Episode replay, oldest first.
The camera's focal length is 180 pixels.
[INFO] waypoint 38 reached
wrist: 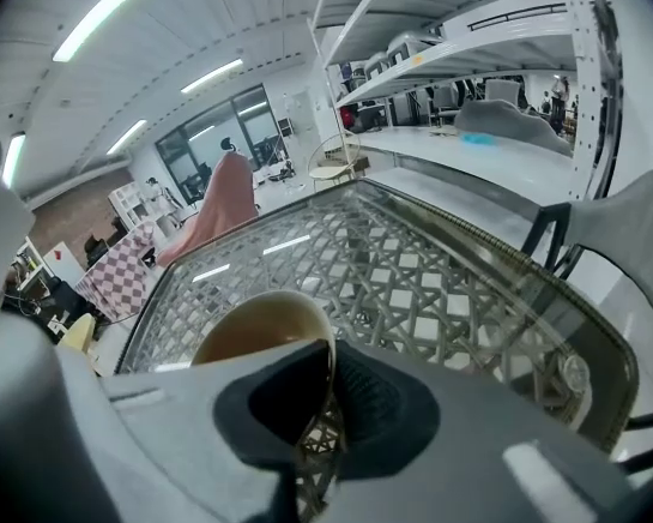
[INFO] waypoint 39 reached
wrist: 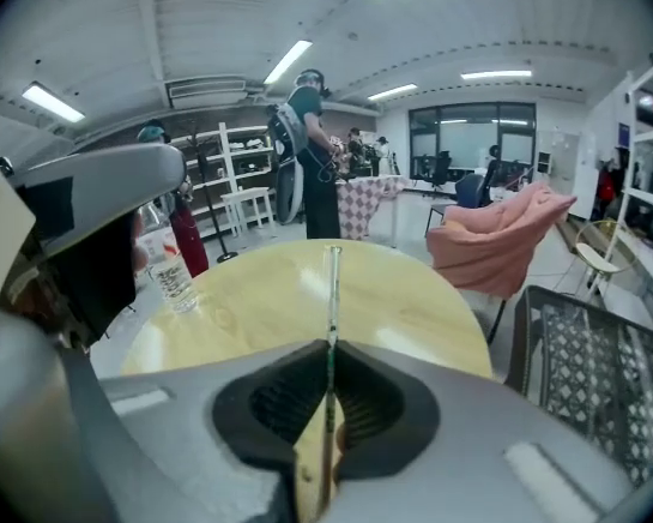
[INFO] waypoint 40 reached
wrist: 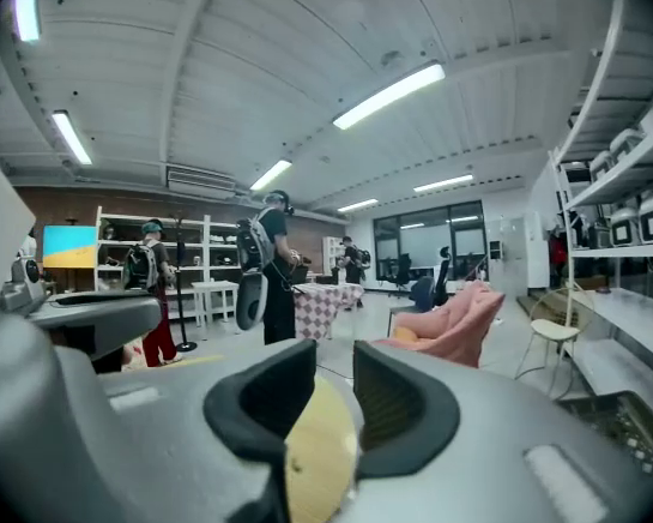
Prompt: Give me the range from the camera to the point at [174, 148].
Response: ~1.954 m

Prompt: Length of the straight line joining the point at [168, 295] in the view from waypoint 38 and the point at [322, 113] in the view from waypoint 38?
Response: ~4.794 m

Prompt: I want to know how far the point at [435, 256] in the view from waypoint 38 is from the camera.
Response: ~0.210 m

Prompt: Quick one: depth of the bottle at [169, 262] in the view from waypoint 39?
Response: ~0.256 m

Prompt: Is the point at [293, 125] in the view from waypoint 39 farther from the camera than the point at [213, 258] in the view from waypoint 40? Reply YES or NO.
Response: NO

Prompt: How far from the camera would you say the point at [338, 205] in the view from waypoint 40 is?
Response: ~4.440 m

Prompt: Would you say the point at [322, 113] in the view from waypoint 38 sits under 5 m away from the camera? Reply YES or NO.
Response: YES

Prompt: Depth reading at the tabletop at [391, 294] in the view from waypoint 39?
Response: ~0.299 m

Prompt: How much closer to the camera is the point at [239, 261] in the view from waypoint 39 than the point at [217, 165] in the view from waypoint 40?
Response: 2.113 m

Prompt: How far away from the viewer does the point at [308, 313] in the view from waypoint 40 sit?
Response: ~1.678 m

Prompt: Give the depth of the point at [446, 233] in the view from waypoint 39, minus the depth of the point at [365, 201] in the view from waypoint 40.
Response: -3.370 m

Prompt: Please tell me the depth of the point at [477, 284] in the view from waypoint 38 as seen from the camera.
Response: ~0.163 m

